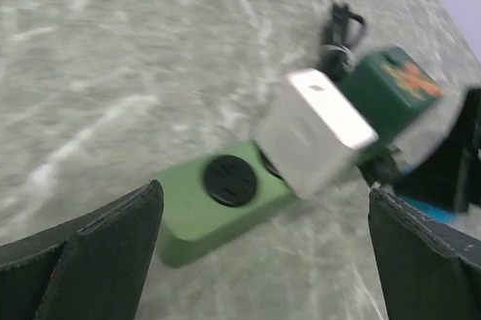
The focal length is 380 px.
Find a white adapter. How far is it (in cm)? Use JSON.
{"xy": [315, 130], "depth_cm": 21.1}
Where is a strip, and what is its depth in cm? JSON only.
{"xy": [225, 201], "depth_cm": 21.5}
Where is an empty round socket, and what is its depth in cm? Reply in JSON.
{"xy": [229, 180], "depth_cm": 22.5}
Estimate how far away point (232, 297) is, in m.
0.230
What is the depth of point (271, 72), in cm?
34.7
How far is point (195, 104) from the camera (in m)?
0.282
